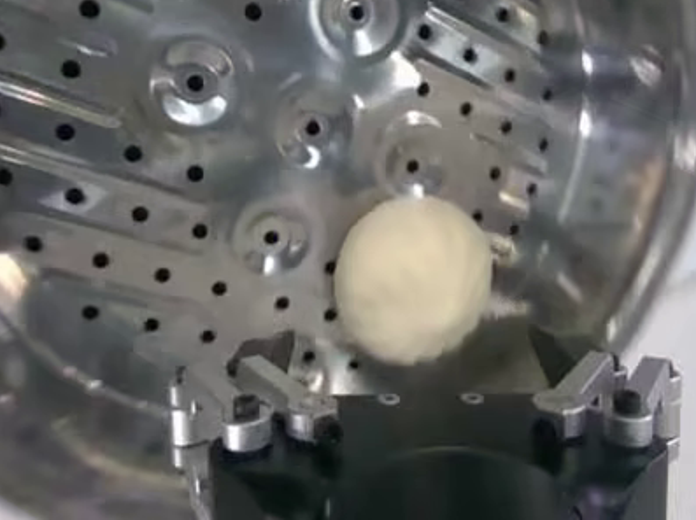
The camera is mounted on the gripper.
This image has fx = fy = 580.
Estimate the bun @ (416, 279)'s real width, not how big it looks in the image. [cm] My estimate is 7.0 cm.
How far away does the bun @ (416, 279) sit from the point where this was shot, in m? Around 0.239 m.
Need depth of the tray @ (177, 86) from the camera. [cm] That's 22.1 cm.
